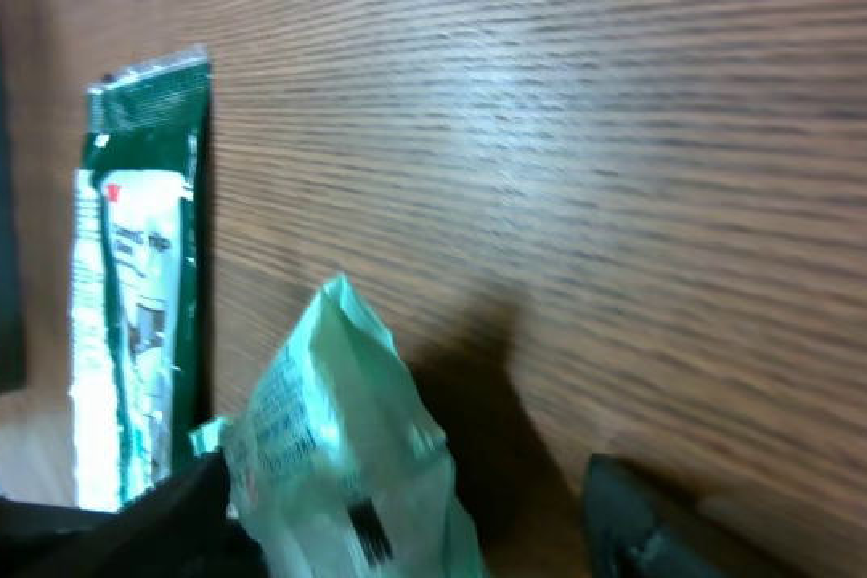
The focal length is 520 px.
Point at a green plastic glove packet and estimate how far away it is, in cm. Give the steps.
Pixel: (339, 458)
Endpoints: (246, 525), (428, 414)
Apparent span = √((428 - 246)² + (525 - 414)²) = 213 px
Actual span ≈ 4.2 cm
Depth = focal length × actual span / apparent span = 520 × 4.2 / 213 = 10.3 cm
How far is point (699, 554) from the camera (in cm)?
6.0
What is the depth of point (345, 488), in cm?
9.4
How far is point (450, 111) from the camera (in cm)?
11.3
